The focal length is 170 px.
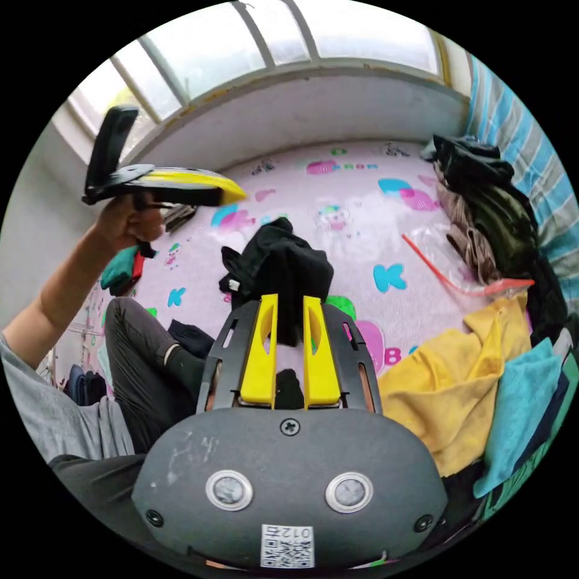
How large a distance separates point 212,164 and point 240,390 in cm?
131.3

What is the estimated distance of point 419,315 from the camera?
0.343 m

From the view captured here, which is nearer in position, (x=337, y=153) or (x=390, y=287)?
(x=390, y=287)

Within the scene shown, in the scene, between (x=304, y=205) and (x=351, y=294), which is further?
(x=304, y=205)

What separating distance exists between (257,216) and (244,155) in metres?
0.634

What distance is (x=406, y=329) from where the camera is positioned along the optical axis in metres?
0.342

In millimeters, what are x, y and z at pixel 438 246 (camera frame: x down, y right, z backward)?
(-145, 451, -387)

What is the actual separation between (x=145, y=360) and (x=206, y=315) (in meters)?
0.248

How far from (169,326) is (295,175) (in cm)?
82.8

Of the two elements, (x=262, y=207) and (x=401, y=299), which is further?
(x=262, y=207)

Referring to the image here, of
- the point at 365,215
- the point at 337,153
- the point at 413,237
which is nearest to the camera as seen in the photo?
the point at 413,237

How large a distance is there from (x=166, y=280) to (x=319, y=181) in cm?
78.8

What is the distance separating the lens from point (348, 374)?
64 mm

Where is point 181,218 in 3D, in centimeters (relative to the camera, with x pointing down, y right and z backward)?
(-41.0, -59.2, -75.2)

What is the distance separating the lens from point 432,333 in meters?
0.319

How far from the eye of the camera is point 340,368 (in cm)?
6.7

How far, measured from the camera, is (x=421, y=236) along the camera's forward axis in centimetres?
41.2

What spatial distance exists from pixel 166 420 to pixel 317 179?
99.6cm

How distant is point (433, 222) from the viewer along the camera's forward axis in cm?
41.7

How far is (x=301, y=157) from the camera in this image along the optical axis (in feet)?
2.402

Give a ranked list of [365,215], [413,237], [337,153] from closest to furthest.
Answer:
1. [413,237]
2. [365,215]
3. [337,153]

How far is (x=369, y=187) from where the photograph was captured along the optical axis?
53.2 centimetres

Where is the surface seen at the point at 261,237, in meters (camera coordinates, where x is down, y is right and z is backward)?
(-0.184, -0.095, -0.529)
